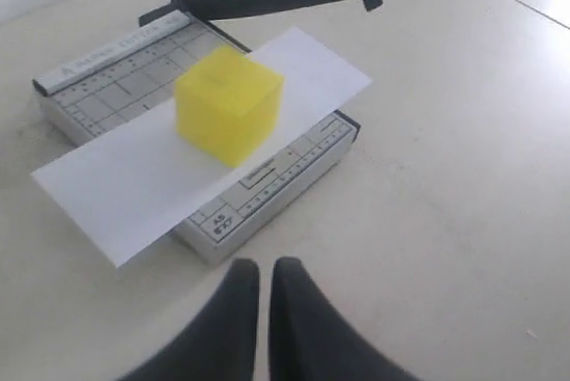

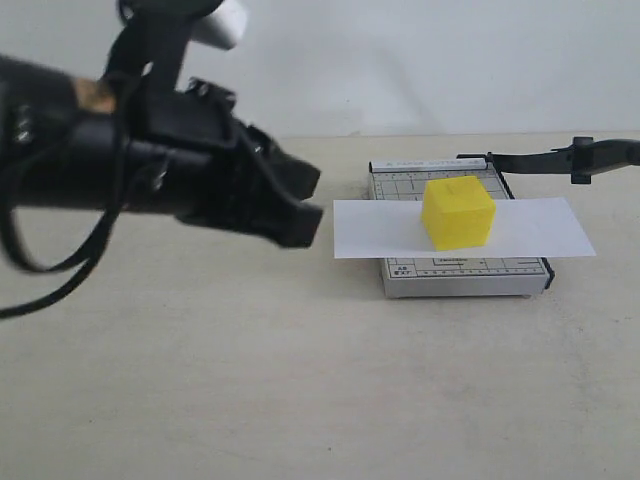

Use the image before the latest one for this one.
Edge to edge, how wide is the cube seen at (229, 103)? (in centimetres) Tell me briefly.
Measured across, the cube seen at (229, 103) comes to 9 cm.
